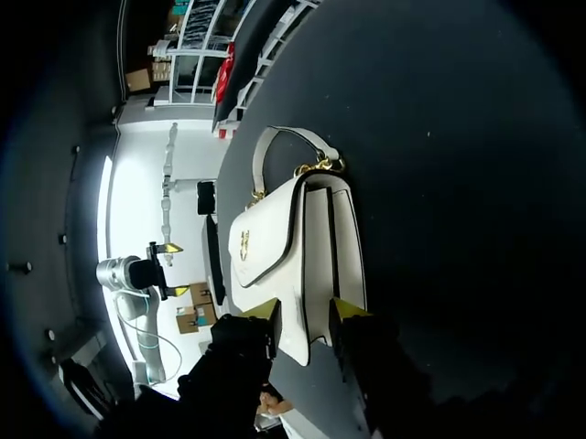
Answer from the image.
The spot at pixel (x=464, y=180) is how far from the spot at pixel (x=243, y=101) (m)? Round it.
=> Around 3.86 m.
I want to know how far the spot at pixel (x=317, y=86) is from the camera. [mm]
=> Around 168 mm.
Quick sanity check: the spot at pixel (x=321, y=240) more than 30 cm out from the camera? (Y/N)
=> N.
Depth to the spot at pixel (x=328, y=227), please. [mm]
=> Around 135 mm.
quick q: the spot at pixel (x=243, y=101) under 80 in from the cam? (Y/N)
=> N.
